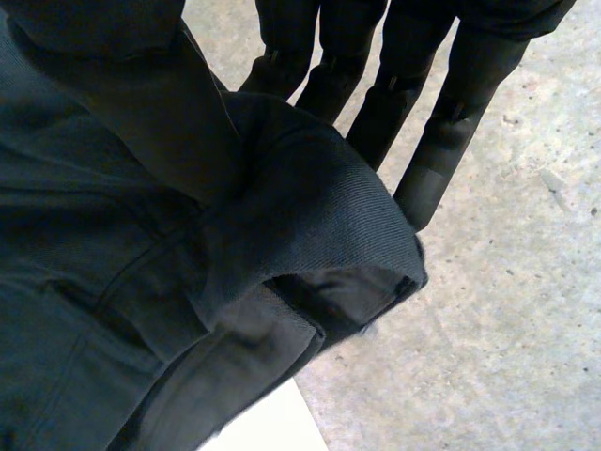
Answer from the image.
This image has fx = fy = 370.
nearer the camera? the point at (x=323, y=363) or the point at (x=513, y=140) the point at (x=513, y=140)
the point at (x=300, y=398) further than 70 inches from cam no
distance the point at (x=553, y=243) and the point at (x=323, y=363) about 17.7 inches
how far is the point at (x=251, y=438) from the point at (x=451, y=249) in real life about 17.4 inches
How far into the scene is the point at (x=251, y=438), counting from the camera? about 21.2 inches
54 inches: is the point at (x=581, y=422) farther than that from the camera? no
i need the depth for the point at (x=451, y=249) about 25.2 inches
